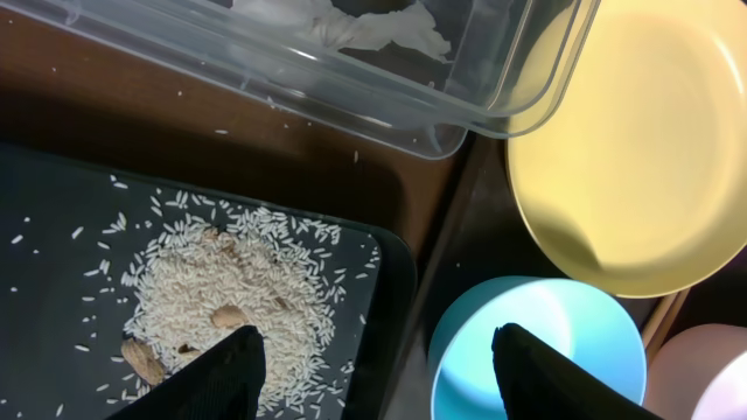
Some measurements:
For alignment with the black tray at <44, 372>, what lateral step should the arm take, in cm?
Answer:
17.2 centimeters left
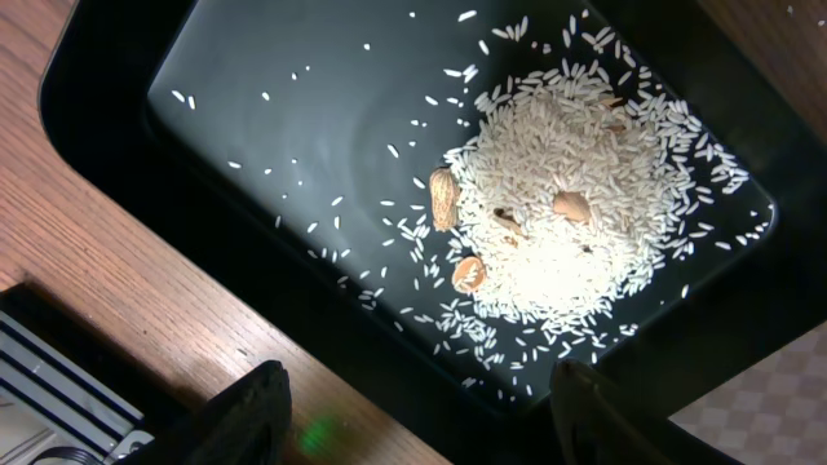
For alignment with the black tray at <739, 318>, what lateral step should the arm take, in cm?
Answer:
13.6 centimeters right
